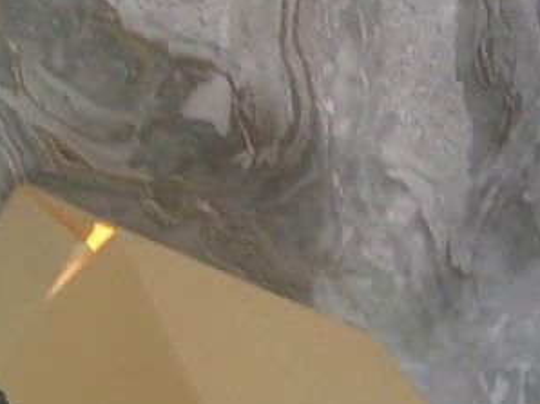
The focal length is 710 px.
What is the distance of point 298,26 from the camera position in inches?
9.76

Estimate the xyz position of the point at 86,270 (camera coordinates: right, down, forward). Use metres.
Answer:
(-0.044, 0.016, 0.172)

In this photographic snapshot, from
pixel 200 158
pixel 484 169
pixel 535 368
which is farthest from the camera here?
pixel 535 368

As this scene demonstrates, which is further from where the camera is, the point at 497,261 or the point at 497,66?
the point at 497,261

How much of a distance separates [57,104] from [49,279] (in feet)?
0.17

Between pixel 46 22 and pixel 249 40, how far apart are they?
0.234 feet

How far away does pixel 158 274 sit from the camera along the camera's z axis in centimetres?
17.6

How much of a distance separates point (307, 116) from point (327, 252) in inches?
2.65

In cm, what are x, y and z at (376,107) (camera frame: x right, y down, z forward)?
(4.4, -3.9, 29.3)

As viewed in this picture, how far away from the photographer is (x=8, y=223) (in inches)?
7.70

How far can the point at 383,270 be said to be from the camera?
344 mm

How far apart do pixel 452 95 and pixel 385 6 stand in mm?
71

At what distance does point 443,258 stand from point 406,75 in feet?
0.39

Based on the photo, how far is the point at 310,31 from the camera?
253 millimetres

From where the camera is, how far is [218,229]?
0.849 feet

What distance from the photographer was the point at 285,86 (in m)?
0.26

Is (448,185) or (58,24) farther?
(448,185)

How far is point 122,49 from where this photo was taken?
20.6 cm

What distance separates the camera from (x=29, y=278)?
179 millimetres

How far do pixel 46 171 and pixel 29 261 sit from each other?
0.03 meters

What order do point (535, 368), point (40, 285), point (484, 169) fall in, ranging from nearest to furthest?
1. point (40, 285)
2. point (484, 169)
3. point (535, 368)

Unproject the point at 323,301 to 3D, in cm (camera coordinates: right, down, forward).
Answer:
(2.4, 4.4, 31.9)
